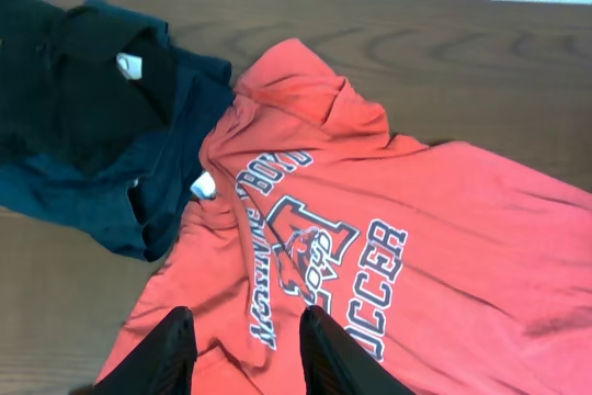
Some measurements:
* **nearest to tool tip (the black garment located at (49, 102) vs the orange-red garment located at (400, 232)):** black garment
* **offset from gripper axis to the small white tag located at (129, 64) (cm; positive means right and down):** [-12.4, -3.4]
* **fingertip advance needed to reach the small white tag located at (129, 64) (cm):** 32.6
